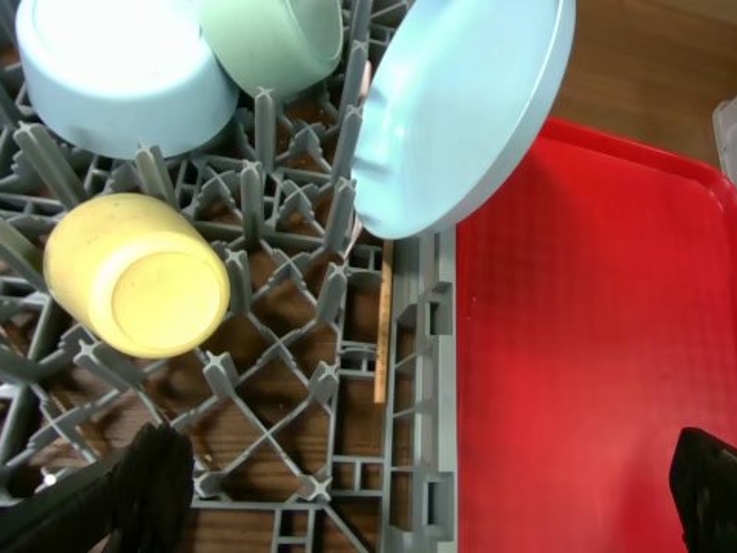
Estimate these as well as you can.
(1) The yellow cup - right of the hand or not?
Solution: no
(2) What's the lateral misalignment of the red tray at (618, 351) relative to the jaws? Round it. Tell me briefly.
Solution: Should be 6 in to the right.
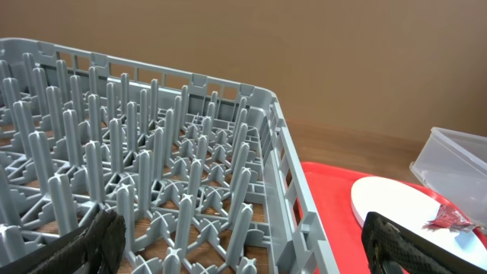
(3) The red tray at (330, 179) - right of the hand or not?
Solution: yes
